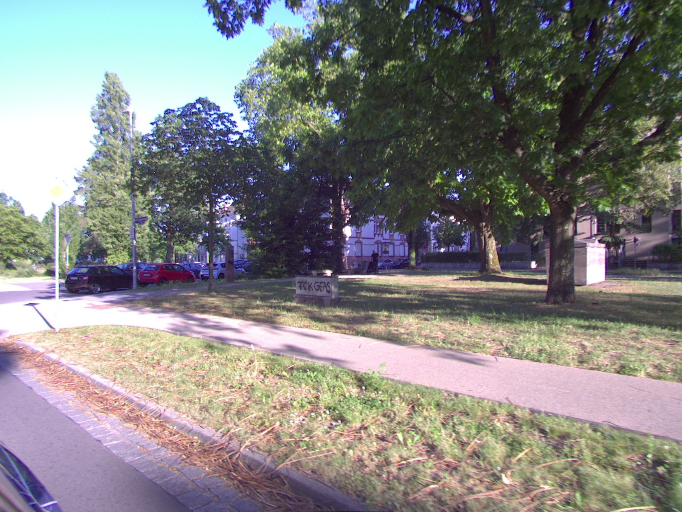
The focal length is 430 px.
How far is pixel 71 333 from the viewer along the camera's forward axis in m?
8.51

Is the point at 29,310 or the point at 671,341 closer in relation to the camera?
the point at 671,341

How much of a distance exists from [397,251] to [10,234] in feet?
195

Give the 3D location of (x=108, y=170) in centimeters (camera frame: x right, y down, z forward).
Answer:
(-2424, -869, 4488)

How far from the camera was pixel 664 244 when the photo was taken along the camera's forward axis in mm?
36610

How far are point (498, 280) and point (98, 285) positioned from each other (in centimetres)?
1971

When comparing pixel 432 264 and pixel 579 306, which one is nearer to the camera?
pixel 579 306

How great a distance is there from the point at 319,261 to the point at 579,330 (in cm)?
2212

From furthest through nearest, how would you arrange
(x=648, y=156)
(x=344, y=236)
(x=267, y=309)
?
(x=344, y=236) > (x=267, y=309) > (x=648, y=156)

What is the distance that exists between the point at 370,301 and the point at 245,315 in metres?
3.07

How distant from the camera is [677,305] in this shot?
28.7 ft

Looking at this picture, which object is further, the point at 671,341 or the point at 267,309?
the point at 267,309

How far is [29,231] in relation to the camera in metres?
64.0

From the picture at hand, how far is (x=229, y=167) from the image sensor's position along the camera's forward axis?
14.1m

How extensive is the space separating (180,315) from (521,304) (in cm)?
790

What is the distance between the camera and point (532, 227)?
44758 mm

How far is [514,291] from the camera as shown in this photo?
42.4ft

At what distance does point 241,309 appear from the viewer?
10.8 meters

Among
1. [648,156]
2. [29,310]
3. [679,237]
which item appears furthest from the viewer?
[679,237]

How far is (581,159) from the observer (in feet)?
30.2

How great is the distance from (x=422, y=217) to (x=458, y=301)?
13831 mm

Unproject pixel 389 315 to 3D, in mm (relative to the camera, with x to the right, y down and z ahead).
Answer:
(1010, 1193, 8829)

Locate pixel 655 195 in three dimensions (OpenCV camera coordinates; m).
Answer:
(27.87, -5.20, 36.98)
